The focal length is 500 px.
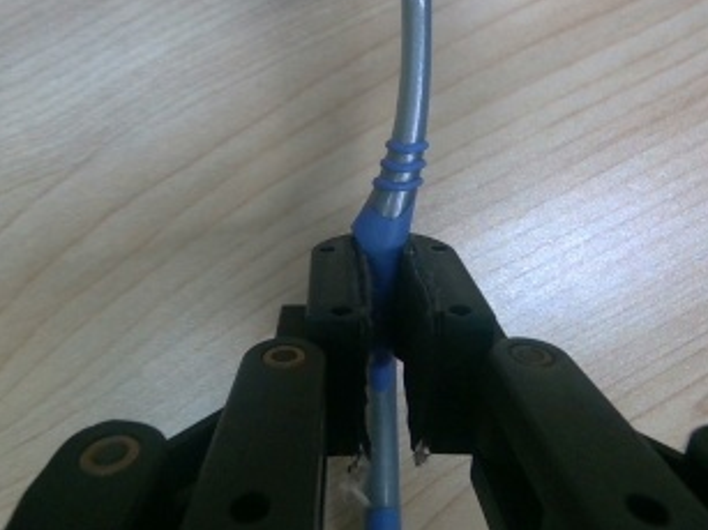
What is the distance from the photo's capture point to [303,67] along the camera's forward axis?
4.72 inches

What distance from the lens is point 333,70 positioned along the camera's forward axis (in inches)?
4.75

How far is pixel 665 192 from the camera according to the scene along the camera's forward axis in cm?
13.4

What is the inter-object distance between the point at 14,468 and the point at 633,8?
0.196 metres

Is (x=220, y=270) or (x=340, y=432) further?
(x=220, y=270)

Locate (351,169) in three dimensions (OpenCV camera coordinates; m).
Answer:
(-0.001, -0.024, 0.124)

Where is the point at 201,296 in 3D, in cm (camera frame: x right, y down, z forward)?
(-3.8, 0.8, 12.4)

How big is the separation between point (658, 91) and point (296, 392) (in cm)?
12.3

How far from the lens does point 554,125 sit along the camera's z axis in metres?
0.129

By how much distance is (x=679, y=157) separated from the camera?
13.3cm

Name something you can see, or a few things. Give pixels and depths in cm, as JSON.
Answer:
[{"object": "spoon", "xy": [395, 187], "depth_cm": 9.6}]

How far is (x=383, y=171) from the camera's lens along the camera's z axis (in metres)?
0.096

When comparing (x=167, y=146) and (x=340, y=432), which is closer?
(x=340, y=432)

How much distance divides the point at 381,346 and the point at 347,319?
0.097 feet

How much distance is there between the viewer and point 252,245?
4.89 inches

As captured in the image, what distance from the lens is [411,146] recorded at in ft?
0.306

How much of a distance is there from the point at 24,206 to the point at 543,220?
0.425 ft

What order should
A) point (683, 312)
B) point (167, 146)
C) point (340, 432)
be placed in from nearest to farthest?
point (340, 432) → point (167, 146) → point (683, 312)
